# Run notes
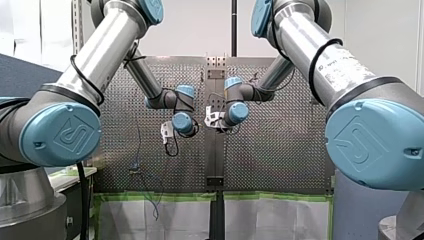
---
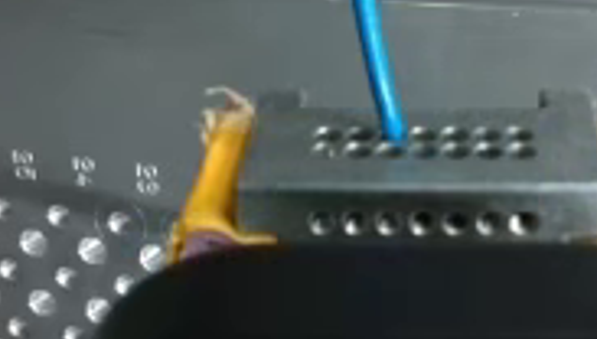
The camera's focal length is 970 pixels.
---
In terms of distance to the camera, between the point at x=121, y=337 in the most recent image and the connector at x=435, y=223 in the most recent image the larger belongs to the connector at x=435, y=223 in the most recent image.
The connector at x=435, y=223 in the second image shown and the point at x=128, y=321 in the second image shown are 4 cm apart.
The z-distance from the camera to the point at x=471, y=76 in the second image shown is 24 cm.
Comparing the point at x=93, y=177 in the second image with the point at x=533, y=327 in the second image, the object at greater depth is the point at x=93, y=177 in the second image.
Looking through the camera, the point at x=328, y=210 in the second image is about 11 cm away.
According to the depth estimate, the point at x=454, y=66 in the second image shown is 24 cm from the camera.
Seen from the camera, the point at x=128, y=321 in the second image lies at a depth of 8 cm.
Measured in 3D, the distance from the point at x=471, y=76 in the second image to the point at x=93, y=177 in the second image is 12 cm.
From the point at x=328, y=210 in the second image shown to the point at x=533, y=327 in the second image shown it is 4 cm.
